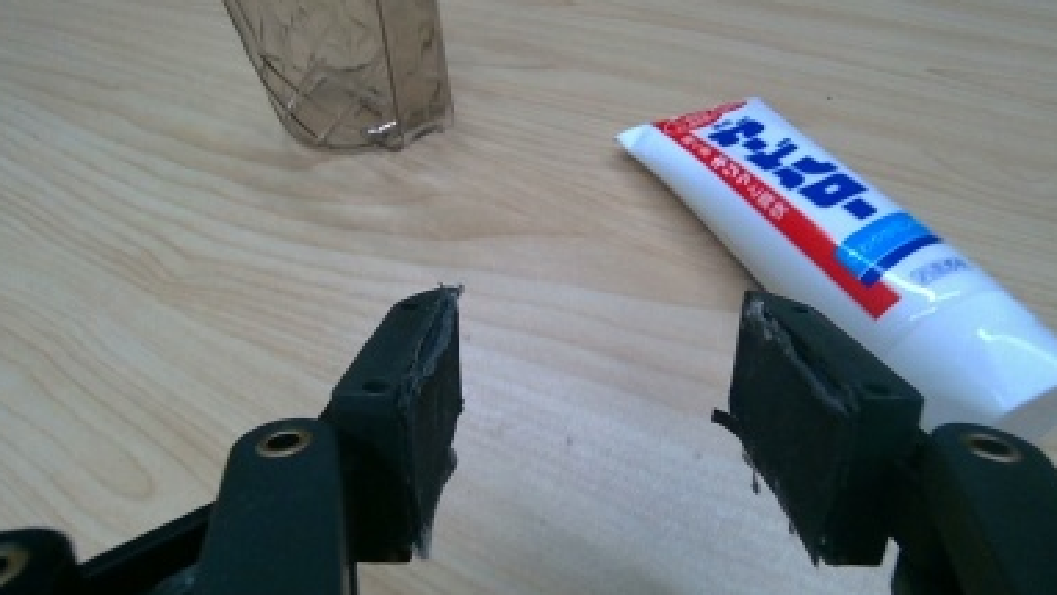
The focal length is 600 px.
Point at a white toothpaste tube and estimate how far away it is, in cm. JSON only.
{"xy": [828, 244], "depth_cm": 15.5}
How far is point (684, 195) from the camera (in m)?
0.198
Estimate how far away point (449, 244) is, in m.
0.207
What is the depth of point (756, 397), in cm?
9.5
